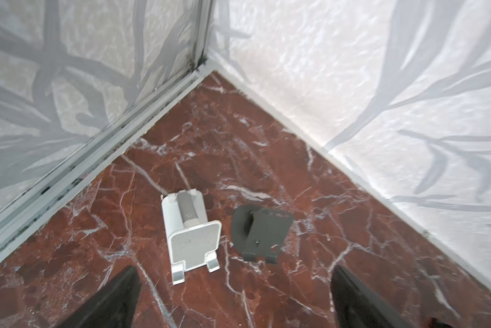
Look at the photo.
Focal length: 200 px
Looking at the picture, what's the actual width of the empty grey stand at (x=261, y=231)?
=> About 9.5 centimeters.
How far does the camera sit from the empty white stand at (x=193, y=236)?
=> About 25.0 centimeters.
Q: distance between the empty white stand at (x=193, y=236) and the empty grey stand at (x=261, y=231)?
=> About 10.1 centimeters.
